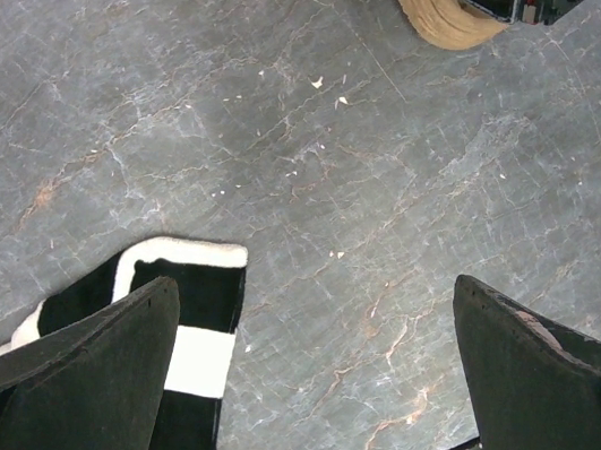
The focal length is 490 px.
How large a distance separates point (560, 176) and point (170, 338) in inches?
16.21

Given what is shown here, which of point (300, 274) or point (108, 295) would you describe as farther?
point (300, 274)

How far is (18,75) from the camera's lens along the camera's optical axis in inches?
14.59

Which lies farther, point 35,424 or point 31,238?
point 31,238

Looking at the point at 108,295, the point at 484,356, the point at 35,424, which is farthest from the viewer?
the point at 108,295

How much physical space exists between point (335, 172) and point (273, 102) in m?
0.08

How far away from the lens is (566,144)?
1.430 ft

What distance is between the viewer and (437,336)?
434 millimetres

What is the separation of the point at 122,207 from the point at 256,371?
0.17 m

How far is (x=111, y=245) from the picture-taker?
1.279 ft

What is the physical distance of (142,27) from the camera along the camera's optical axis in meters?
0.38

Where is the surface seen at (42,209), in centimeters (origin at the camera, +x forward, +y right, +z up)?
(38.1, -19.7, 1.2)

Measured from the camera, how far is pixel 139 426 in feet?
0.38

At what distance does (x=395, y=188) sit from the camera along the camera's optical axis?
417 millimetres

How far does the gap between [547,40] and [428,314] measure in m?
0.27

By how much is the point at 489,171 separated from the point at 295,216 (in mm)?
177

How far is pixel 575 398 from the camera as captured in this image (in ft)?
0.25

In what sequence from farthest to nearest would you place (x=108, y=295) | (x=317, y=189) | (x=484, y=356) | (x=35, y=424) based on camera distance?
(x=317, y=189)
(x=108, y=295)
(x=484, y=356)
(x=35, y=424)

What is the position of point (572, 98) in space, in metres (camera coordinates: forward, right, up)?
(0.433, 0.247, 0.115)

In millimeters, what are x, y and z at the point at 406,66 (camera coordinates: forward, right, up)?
(410, 90, 134)

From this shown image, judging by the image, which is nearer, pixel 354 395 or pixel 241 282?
pixel 241 282

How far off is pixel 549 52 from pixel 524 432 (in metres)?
0.42

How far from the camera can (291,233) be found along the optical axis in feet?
1.34
